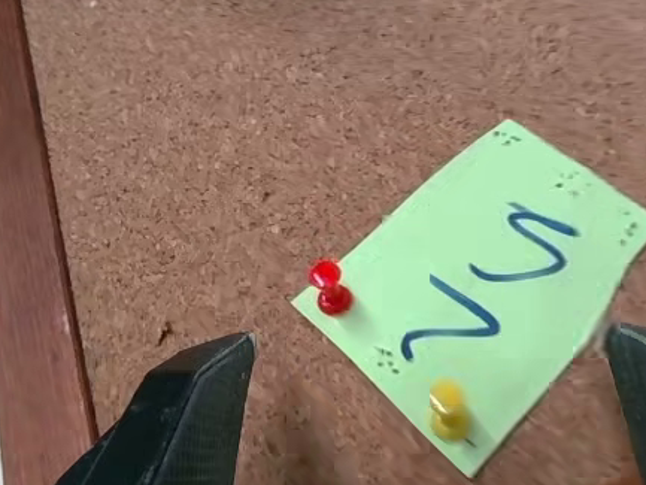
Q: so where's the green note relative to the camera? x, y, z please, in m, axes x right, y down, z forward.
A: (0.033, -0.010, 0.138)
